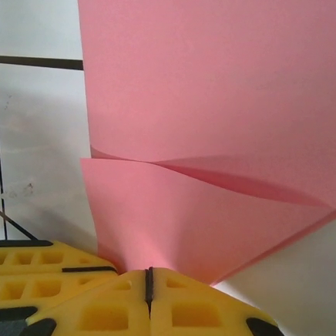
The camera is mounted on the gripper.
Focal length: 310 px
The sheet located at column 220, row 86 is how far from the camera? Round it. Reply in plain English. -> Along the camera's viewing axis, the sheet located at column 220, row 86 is 9cm out.
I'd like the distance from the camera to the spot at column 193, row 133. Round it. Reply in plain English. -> The photo places the spot at column 193, row 133 at a depth of 9cm.
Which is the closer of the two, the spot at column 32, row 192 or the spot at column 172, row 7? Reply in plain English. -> Checking the spot at column 32, row 192 against the spot at column 172, row 7, the one with less depth is the spot at column 172, row 7.
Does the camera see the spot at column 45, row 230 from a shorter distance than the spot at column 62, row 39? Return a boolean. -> False
